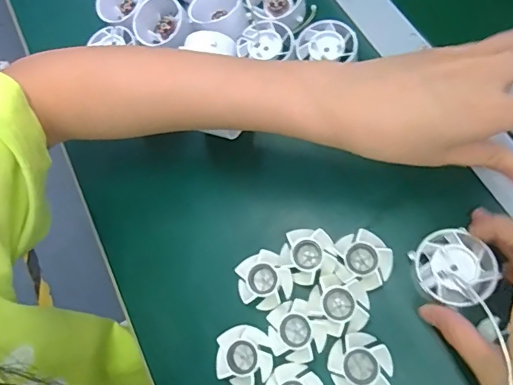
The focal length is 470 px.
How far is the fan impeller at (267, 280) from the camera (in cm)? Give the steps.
Opposite edges: (240, 298), (289, 268)
Actual size ~ 4.4 cm
Apparent size = sqrt((289 - 240)**2 + (298 - 268)**2) = 57 px
Distance = focal length * actual size / apparent size = 470 * 4.4 / 57 = 36.3 cm
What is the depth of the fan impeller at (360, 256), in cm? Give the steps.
Opposite edges: (341, 238), (386, 281)
Actual size ~ 4.6 cm
Apparent size = sqrt((386 - 341)**2 + (281 - 238)**2) = 62 px
Distance = focal length * actual size / apparent size = 470 * 4.6 / 62 = 34.9 cm
